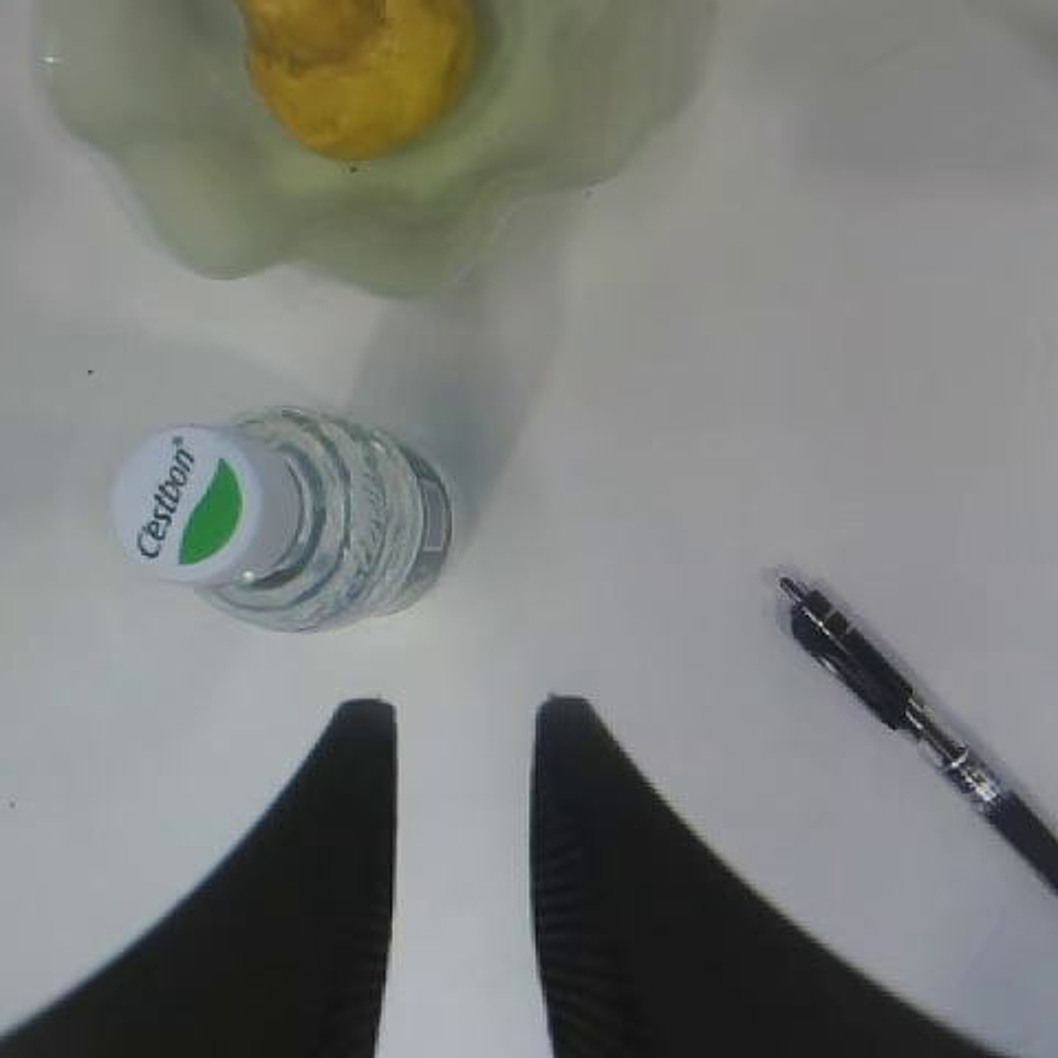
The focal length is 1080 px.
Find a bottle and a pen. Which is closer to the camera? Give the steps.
Bottle: pixel (296, 516), depth ≈ 22.5 cm
Pen: pixel (825, 633), depth ≈ 34.9 cm
Compare the depths: 22.5 < 34.9
Closer: bottle
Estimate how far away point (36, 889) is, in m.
0.399
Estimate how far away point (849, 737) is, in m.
0.352
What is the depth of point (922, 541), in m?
0.352
